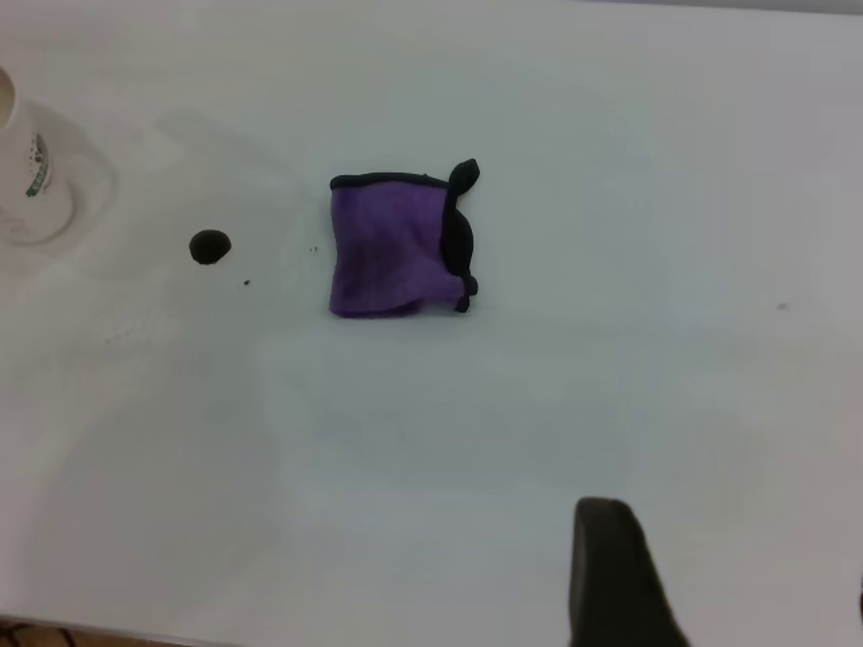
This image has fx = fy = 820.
Seen from the reverse side of a transparent slide of this photo, which side of the purple rag is the stain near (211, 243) on: right or left? right
Suppose a light puff of air blows the cup slightly toward the camera's left. Do the cup and the stain end up further apart or closer together? further apart
An instruction says 'move ___ from the purple rag to reach the cup' in the camera's view. Which word would make it wrong, right or left? right
